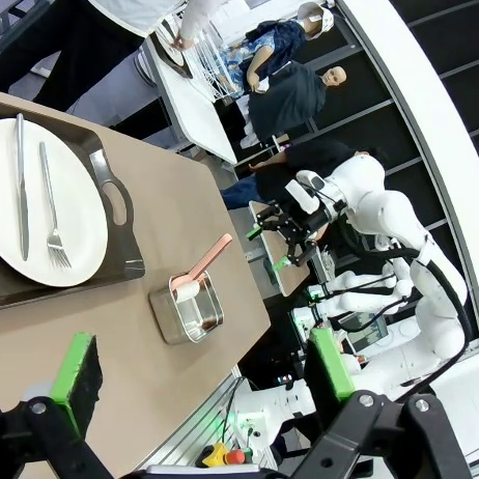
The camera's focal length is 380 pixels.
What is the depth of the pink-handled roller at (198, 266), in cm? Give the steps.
Real size ≈ 13.9 cm
Endpoints: (172, 290), (231, 238)
Size in the image = √((231 − 172)² + (290 − 238)²) = 79 px
Distance from the camera = focal length × real size ÷ size in the image = 380 × 13.9 ÷ 79 = 66.9 cm
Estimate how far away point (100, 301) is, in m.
0.54
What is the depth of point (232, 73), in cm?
194.8
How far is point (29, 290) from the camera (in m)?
0.43
